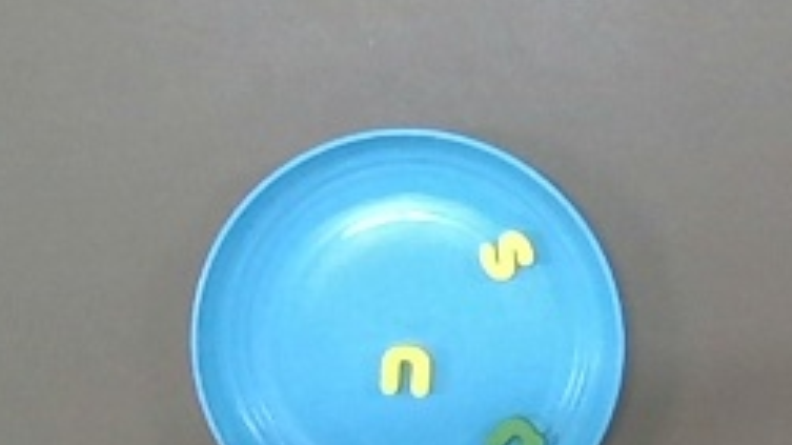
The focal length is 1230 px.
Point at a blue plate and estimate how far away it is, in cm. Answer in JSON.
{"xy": [408, 370], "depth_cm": 57.8}
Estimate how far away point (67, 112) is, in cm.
57.1
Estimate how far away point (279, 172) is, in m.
0.553
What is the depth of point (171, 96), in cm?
57.0
